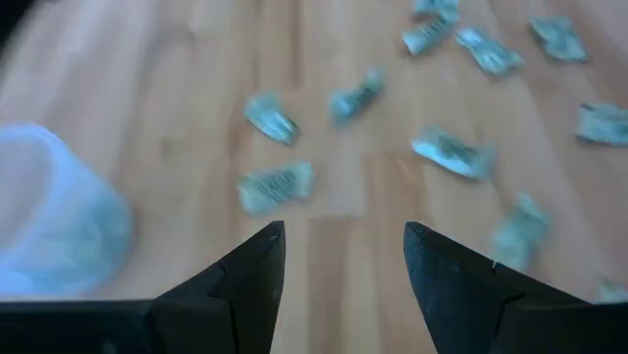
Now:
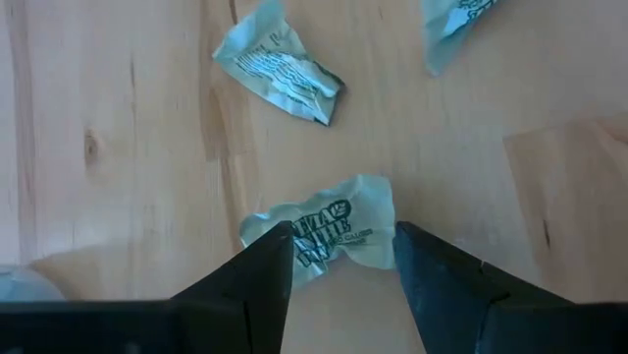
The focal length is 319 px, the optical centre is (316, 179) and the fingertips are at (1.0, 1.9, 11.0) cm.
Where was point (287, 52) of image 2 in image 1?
[276, 112]
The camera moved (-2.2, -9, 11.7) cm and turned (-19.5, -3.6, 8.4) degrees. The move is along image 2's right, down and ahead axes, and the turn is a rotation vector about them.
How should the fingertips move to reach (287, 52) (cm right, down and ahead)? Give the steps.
Match in image 1: (276, 112)
Lens distortion: small
Corrected for the turn = (276, 112) rotated by (19.5, 3.6, -8.4) degrees = (273, -7)
Disparity in y = -7 - 52 = -59 px
Pixels from centre = -7 - 179 = -186 px
Depth = (focal length * move down - pixels from centre * move ahead) / disparity = (319 * (-9) - (-186) * 11.7) / (-59) = (-2871 - (-2176.2)) / (-59) = -694.8 / (-59) = 11.8 cm
Right of the camera = (x - centre x) * depth / focal length = (287 - 316) * 11.8 / 319 = -1.1 cm
Down from the camera = (y - centre y) * depth / focal length = (52 - 179) * 11.8 / 319 = -4.7 cm
From the fingertips = (right, down, depth) - fingertips = (-1.1, -4.7, 11.8) - (1.0, 1.9, 11.0) = (-2.1, -6.6, 0.8) cm
Would closing now pinch that exact spot? no
